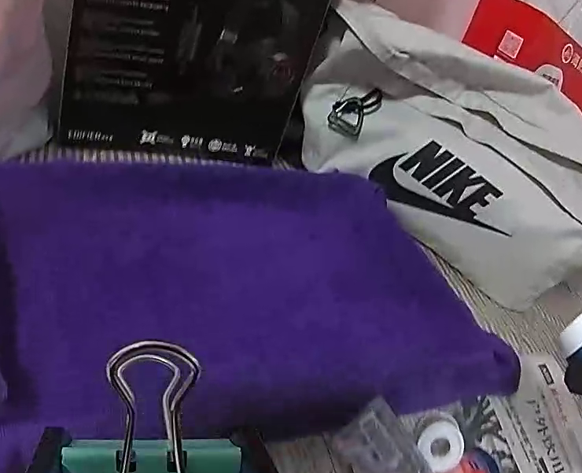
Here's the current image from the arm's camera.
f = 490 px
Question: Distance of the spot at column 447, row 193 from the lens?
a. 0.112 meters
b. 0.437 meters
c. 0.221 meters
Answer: b. 0.437 meters

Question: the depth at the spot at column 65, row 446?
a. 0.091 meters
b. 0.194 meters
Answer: a. 0.091 meters

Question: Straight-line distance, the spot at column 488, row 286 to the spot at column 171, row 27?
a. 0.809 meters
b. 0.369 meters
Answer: b. 0.369 meters

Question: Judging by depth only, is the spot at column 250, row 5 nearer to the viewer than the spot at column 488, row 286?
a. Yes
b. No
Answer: a. Yes

